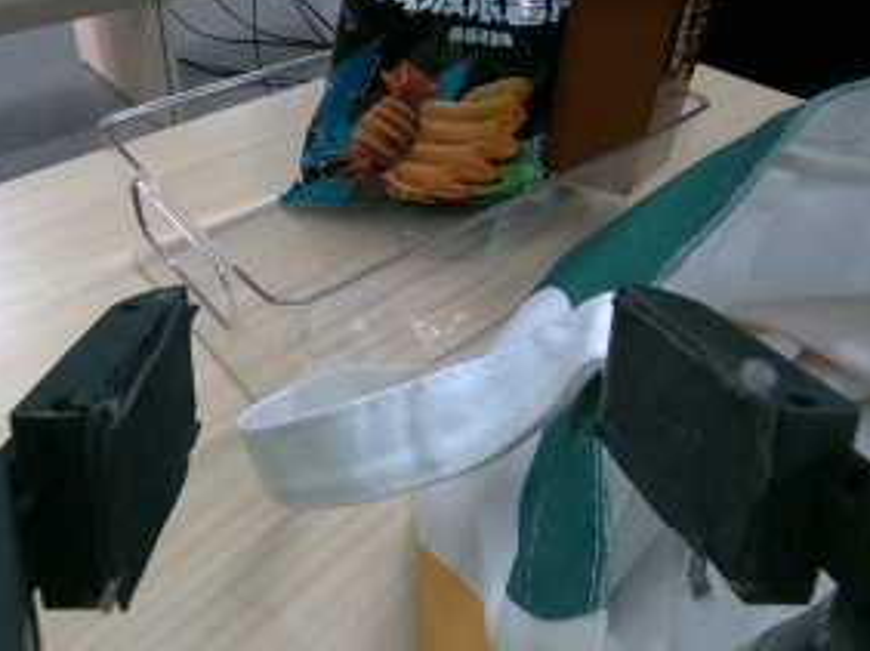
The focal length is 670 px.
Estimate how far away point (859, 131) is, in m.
0.216
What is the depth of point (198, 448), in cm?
26.1
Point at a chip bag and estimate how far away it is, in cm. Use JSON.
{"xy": [442, 57], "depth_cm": 30.1}
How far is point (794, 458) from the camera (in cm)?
6.6
